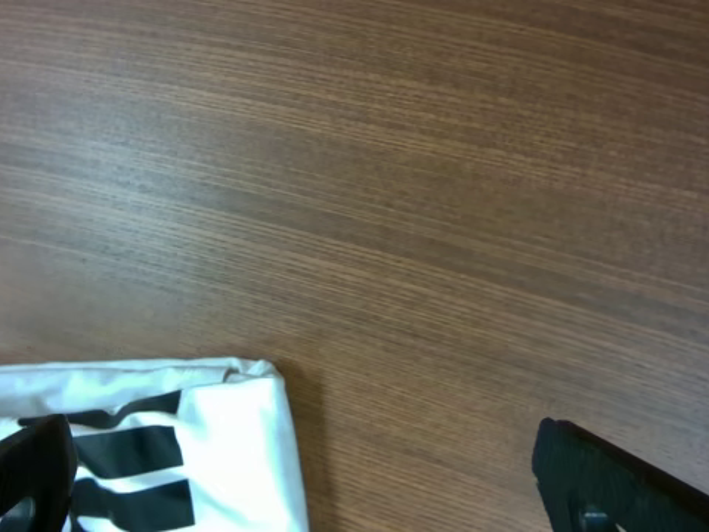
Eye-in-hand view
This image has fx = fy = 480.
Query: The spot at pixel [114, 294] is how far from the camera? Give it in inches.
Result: About 10.7 in.
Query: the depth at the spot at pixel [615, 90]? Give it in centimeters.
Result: About 24.8 cm.
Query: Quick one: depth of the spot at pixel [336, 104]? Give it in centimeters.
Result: About 26.1 cm.
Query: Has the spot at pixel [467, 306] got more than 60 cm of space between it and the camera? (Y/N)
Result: N.
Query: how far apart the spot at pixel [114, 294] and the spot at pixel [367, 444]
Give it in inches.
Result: About 6.6 in.
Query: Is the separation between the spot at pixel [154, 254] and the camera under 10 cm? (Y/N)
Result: N.
